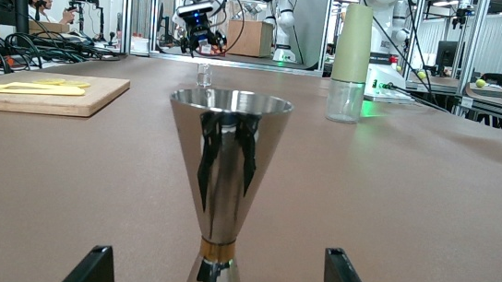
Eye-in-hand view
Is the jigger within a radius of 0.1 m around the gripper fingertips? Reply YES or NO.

YES

